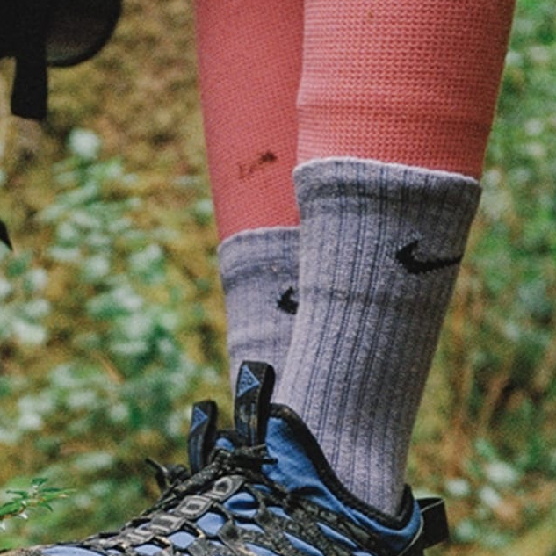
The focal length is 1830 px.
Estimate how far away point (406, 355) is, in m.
1.120
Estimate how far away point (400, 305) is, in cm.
110.5
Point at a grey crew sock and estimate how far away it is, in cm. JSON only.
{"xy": [371, 308], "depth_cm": 110.1}
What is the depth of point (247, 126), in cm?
127.5
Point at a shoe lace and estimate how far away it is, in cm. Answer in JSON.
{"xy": [206, 490], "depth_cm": 108.8}
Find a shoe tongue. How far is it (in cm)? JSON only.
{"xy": [252, 401], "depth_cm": 109.9}
